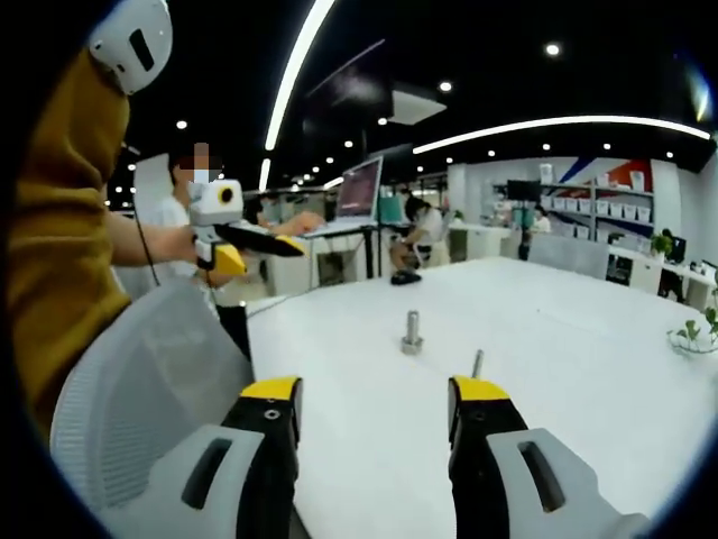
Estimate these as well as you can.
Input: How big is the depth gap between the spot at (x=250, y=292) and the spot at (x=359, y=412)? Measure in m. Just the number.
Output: 2.733
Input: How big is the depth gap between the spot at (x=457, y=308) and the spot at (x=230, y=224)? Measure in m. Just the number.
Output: 0.232
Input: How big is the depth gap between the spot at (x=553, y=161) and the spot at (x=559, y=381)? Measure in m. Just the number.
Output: 2.804
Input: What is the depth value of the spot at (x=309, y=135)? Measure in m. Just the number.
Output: 1.116
